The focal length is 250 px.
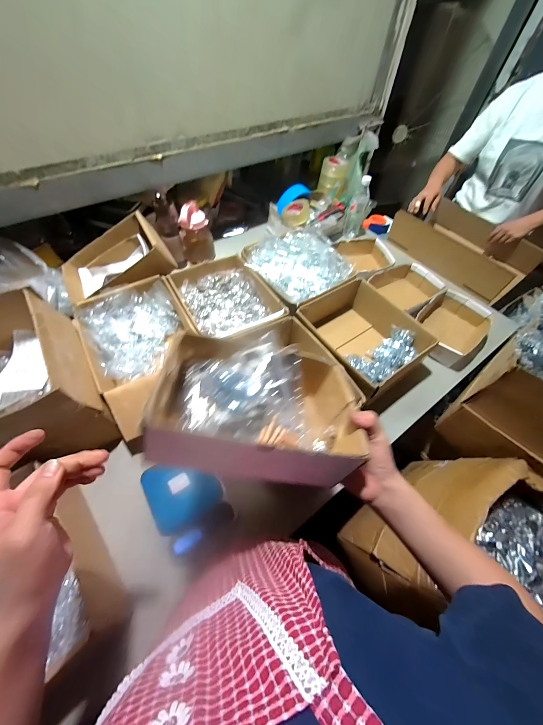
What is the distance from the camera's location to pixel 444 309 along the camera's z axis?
88.3 centimetres

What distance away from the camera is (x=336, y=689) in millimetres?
173

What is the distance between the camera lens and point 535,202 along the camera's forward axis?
101.2 centimetres

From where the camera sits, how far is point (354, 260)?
1087mm

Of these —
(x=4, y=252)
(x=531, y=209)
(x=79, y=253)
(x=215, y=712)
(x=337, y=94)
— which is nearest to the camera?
(x=215, y=712)

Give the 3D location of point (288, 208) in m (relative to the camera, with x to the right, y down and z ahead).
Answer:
(0.070, -0.624, 1.033)

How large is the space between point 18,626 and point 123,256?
89.0cm

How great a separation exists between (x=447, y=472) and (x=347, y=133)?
1.290m

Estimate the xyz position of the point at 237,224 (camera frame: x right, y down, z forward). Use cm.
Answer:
(-14.8, -59.8, 110.4)

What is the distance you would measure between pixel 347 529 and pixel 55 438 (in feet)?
2.416

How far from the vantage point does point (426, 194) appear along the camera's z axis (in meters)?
1.001

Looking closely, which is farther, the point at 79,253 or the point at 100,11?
the point at 79,253

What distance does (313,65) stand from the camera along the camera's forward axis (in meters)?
0.821

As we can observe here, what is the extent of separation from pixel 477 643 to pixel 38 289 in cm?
107.9

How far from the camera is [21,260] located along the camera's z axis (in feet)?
2.285

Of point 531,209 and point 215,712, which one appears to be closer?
point 215,712

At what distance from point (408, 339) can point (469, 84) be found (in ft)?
6.181

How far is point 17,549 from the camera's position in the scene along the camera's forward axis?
0.208 metres

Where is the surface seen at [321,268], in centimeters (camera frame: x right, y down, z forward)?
(15.8, -29.8, 80.6)

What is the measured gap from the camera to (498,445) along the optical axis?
60.9 cm

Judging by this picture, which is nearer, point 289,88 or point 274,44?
point 274,44

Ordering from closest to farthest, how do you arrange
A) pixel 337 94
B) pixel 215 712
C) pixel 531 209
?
pixel 215 712 → pixel 337 94 → pixel 531 209

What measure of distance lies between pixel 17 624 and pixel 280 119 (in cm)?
127.5
